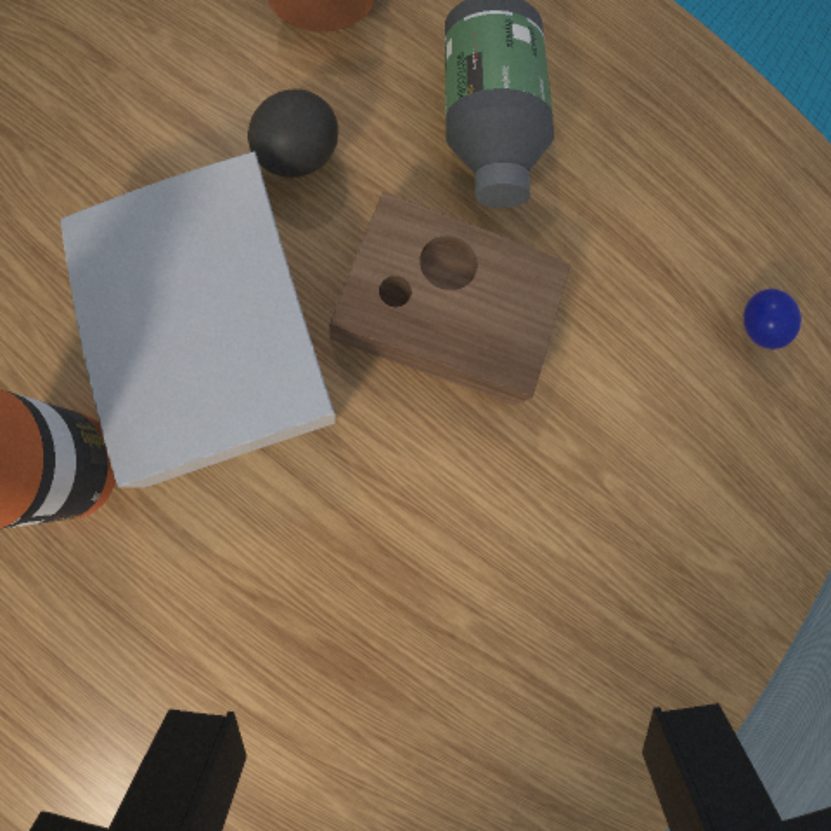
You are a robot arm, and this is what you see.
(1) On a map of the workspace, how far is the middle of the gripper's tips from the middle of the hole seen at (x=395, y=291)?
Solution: approximately 15.0 cm
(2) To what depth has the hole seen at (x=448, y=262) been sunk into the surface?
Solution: approximately 1.2 cm
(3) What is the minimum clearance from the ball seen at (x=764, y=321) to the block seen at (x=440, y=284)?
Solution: approximately 13.1 cm
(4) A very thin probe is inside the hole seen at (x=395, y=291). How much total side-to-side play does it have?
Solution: approximately 1.6 cm
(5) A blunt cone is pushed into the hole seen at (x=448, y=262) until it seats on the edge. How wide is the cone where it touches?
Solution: approximately 3.0 cm
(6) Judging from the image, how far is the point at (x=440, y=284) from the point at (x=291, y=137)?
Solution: approximately 11.0 cm
